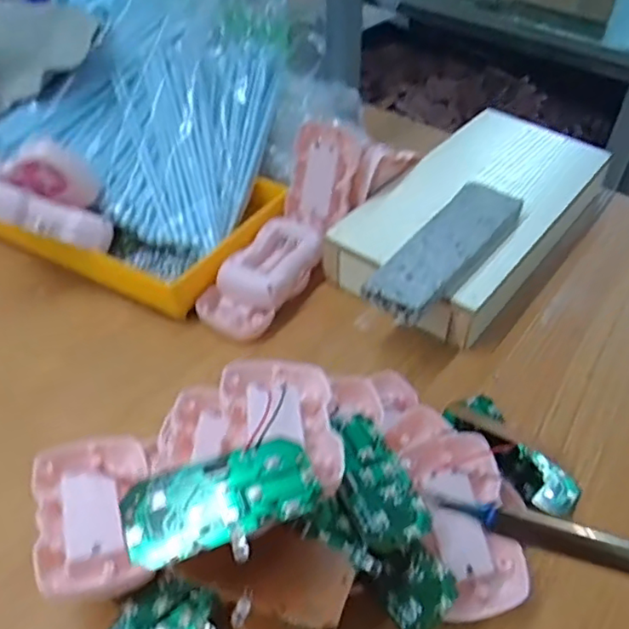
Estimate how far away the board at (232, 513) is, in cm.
23.8
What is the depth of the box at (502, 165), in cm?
51.4
